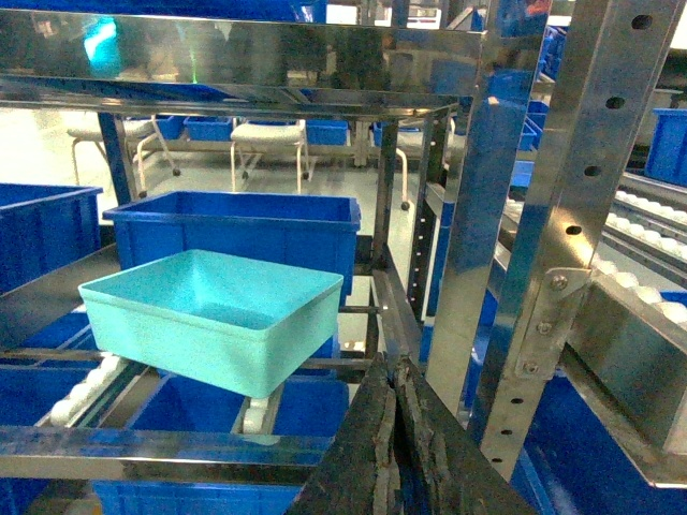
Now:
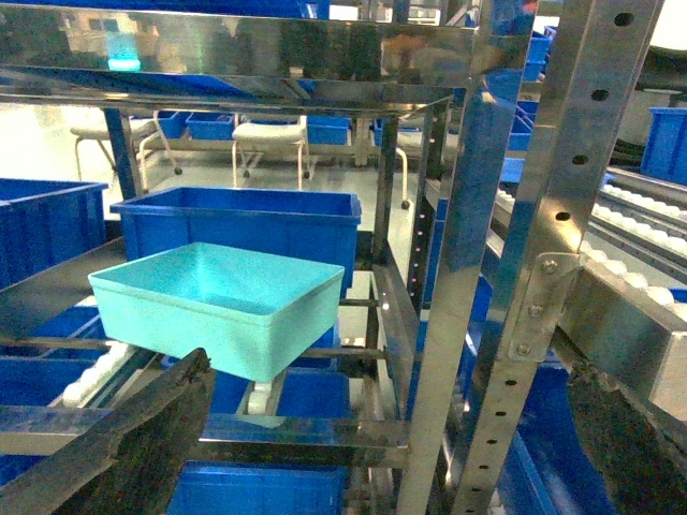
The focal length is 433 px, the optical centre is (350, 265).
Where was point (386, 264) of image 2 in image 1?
[386, 269]
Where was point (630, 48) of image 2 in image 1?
[649, 51]
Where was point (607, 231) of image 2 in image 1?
[613, 237]
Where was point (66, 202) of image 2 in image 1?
[59, 207]
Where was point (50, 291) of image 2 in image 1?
[42, 300]
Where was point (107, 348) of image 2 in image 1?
[99, 360]
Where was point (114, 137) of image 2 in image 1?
[107, 141]
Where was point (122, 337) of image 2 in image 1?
[114, 350]
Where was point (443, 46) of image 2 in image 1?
[448, 52]
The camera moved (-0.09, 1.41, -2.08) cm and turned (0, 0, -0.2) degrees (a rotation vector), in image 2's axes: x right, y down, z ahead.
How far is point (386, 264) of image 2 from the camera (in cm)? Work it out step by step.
Match in image 1: (386, 269)
Lens distortion: small
Corrected for the turn = (386, 269) rotated by (0, 0, 0.2) degrees = (386, 269)
Disparity in y = 269 − 264 = 5 px, too small to triangulate
Depth by eye ≈ 105.7 cm
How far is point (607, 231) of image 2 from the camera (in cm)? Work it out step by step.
Match in image 1: (613, 237)
Lens distortion: small
Corrected for the turn = (613, 237) rotated by (0, 0, 0.2) degrees = (613, 238)
Disparity in y = 238 − 231 = 7 px, too small to triangulate
Depth by eye ≈ 76.4 cm
